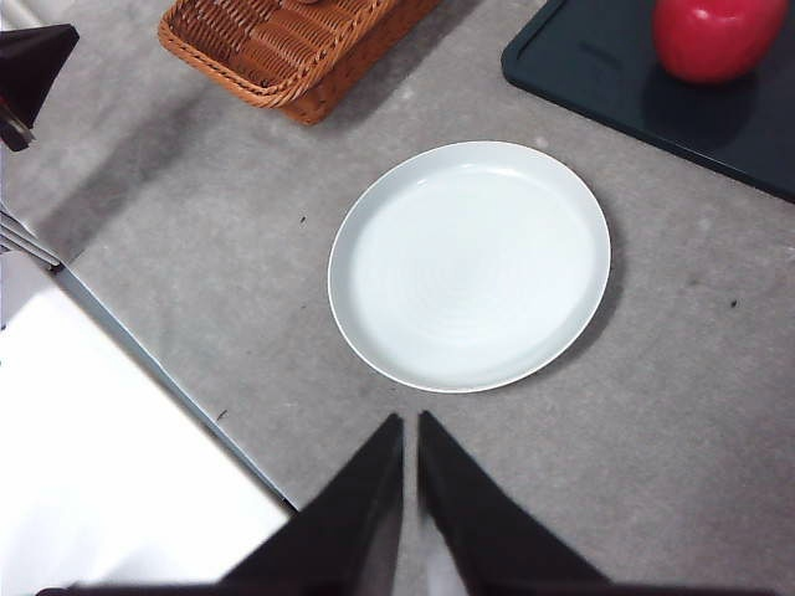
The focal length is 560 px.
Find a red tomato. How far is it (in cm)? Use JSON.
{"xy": [708, 40], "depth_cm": 34.3}
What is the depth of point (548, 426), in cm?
32.5
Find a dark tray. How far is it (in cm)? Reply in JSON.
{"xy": [584, 55], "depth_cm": 42.9}
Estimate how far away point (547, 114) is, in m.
0.419
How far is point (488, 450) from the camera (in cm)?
32.9
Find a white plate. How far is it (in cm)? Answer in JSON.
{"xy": [470, 261], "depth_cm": 38.1}
